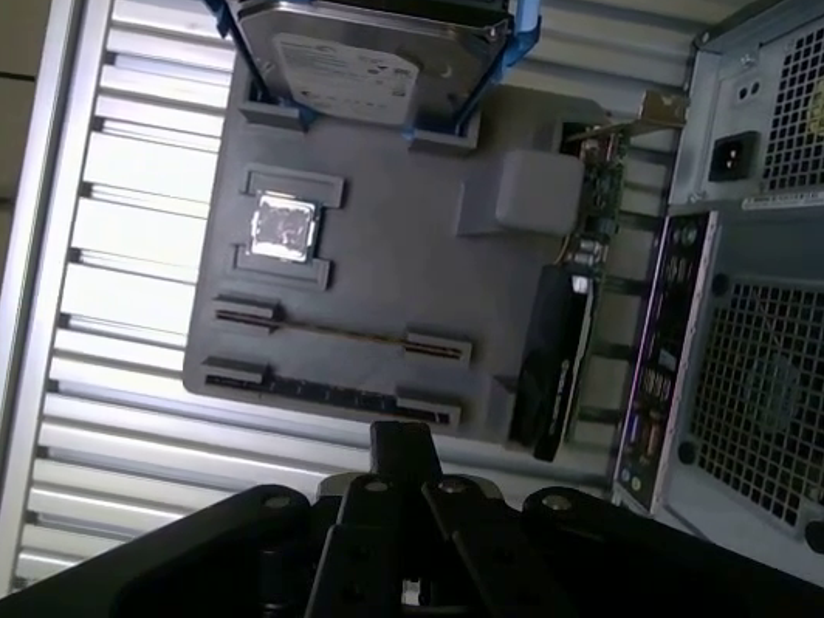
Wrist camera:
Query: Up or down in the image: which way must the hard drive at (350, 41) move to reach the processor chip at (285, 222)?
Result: Down
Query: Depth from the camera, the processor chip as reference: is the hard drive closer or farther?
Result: Closer
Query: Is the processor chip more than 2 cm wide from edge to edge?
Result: Yes
